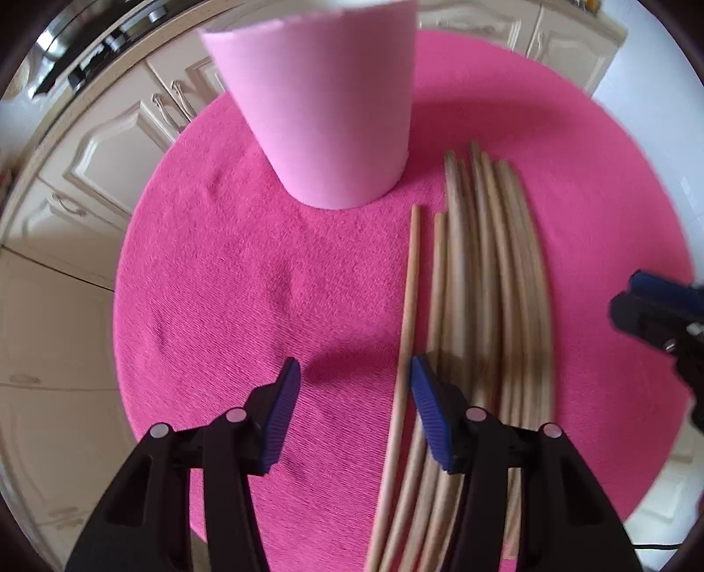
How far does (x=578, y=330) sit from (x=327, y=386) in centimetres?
13.7

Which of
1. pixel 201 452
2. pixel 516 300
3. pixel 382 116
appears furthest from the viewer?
pixel 516 300

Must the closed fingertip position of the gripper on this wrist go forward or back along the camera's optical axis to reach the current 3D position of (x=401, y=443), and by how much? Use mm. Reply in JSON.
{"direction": "back", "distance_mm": 23}

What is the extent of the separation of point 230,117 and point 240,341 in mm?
179

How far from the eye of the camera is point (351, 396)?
0.115m

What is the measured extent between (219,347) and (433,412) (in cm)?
10.7

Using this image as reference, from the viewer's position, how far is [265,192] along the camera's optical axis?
14.5cm

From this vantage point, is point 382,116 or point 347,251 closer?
point 382,116

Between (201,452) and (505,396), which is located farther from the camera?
(505,396)

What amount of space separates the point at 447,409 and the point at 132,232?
234mm

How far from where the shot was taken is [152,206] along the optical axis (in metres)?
0.157

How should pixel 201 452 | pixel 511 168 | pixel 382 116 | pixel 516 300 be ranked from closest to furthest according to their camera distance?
pixel 201 452
pixel 382 116
pixel 516 300
pixel 511 168

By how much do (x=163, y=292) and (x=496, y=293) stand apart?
0.610ft

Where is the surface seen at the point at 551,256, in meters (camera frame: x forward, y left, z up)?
(0.120, -0.109, 0.021)

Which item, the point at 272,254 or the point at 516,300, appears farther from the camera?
the point at 272,254

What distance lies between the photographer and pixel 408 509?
93mm

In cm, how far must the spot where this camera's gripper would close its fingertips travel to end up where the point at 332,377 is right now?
1.6

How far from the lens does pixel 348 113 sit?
0.269 feet

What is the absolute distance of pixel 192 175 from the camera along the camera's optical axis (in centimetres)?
15.8

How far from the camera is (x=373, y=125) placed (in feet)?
0.302

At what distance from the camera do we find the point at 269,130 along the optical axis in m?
0.089

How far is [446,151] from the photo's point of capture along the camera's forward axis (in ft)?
0.458

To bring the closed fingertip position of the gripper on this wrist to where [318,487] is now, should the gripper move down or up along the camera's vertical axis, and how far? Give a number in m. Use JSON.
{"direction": "down", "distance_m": 0.058}

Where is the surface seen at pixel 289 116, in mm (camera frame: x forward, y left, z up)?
(79, 23, 64)

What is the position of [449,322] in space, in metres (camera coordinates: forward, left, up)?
(0.112, -0.042, -0.012)

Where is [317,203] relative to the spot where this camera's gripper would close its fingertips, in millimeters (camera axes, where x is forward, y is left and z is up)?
(5, 19, 82)

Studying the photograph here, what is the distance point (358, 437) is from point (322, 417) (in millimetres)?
19
